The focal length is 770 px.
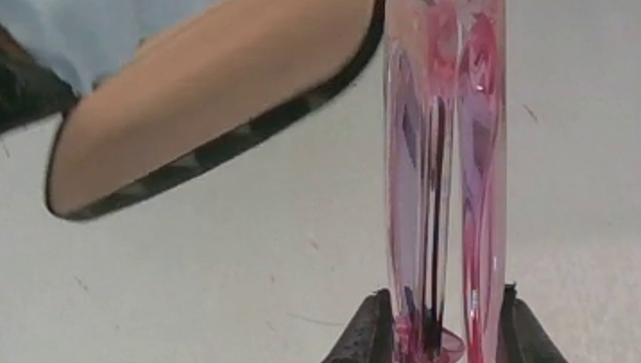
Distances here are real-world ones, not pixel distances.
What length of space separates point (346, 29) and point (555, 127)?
0.253 feet

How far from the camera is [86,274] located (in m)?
0.368

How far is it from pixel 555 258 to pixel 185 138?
0.140 metres

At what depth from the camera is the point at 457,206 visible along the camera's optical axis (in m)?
0.137

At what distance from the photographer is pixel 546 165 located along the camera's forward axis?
24.1cm

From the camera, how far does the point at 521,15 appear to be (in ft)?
0.767

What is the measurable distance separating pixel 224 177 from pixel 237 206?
0.040 feet

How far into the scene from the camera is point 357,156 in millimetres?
277

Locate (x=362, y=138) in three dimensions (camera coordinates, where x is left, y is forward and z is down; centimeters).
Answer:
(-1.6, 27.4, -1.5)

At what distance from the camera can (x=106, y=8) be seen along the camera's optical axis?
30.7 cm

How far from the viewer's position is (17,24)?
0.313m

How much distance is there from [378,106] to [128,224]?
0.444ft

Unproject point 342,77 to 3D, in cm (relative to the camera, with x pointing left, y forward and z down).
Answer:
(-0.9, 26.7, -3.5)

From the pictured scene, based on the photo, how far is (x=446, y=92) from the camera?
0.425 ft

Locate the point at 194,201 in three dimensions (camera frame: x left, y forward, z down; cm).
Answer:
(4.9, 32.4, 0.8)

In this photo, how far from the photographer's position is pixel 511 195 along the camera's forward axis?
25.0 cm
